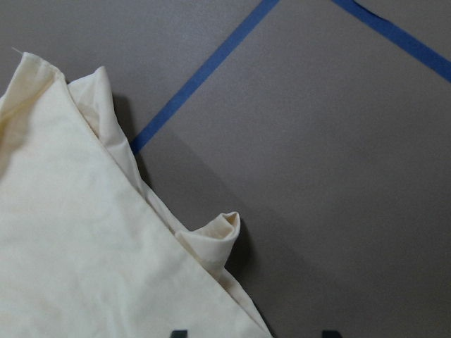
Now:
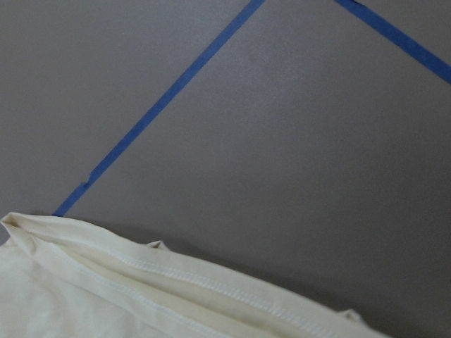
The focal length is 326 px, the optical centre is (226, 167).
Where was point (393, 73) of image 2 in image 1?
[429, 103]
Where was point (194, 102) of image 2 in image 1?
[184, 135]
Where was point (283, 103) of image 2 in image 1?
[295, 137]
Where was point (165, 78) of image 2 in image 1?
[147, 105]
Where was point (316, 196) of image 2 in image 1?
[342, 255]
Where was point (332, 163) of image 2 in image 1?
[360, 213]
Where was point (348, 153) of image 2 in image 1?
[379, 201]
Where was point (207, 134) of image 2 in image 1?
[202, 175]
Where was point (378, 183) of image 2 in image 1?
[419, 239]
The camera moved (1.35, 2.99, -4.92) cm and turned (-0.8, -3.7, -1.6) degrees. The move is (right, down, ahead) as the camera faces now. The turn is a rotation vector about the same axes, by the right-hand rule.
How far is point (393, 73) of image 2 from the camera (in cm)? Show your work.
Match in image 1: (429, 103)
Lens distortion: small
With the camera's turn undone = (429, 103) rotated by (0.8, 3.7, 1.6) degrees = (462, 102)
Disparity in x = 462 − 393 = 69 px
Pixels from centre = 462 − 226 = 236 px
Depth = (focal length × move right − pixels from centre × move ahead) ÷ disparity = (326 × 1.35 − 236 × (-4.92)) ÷ 69 = (440.1 − (-1161.12)) ÷ 69 = 1601.22 ÷ 69 = 23.2 cm
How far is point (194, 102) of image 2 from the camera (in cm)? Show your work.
Match in image 1: (184, 135)
Lens distortion: small
With the camera's turn undone = (184, 135) rotated by (0.8, 3.7, 1.6) degrees = (206, 130)
Disparity in y = 130 − 102 = 28 px
Pixels from centre = 130 − 167 = -37 px
Depth = (focal length × move down − pixels from centre × move ahead) ÷ disparity = (326 × 2.99 − (-37) × (-4.92)) ÷ 28 = (974.74 − 182.04) ÷ 28 = 792.7 ÷ 28 = 28.3 cm
